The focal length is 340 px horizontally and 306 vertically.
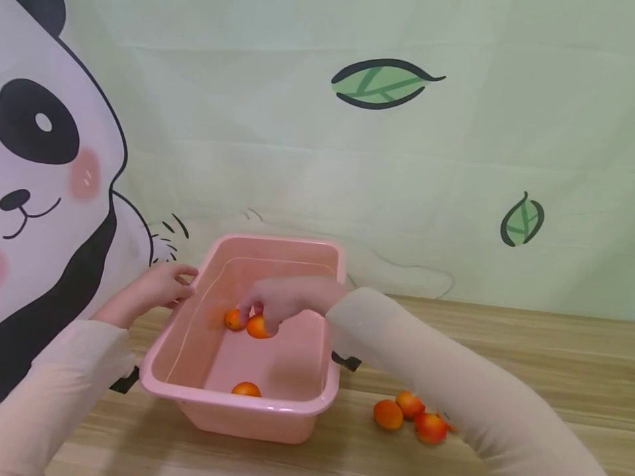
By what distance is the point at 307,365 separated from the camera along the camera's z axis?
0.590 m

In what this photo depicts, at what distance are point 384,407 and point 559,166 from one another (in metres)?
0.450

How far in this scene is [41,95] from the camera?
409 mm

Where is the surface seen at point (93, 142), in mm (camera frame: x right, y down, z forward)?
(-345, -164, 511)

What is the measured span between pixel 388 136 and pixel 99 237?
0.493m

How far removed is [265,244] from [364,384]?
30.5 cm

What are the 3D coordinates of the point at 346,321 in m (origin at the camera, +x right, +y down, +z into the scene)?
(0.026, 0.085, 0.316)

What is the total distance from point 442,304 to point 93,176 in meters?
0.682

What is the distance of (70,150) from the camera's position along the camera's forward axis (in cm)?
45.9

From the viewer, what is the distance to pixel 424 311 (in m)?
0.695

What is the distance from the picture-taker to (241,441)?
18.50 inches

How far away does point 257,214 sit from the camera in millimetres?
627

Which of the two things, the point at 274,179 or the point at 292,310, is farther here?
the point at 274,179

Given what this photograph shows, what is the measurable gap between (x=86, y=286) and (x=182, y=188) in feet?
0.777

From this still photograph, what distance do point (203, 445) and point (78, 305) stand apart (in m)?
0.287

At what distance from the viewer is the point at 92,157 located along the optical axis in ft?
1.677

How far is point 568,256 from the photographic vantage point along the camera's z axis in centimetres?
60.5

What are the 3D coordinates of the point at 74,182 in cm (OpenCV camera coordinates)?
(-35.3, -8.9, 47.9)

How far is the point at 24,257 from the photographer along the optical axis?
1.330 feet
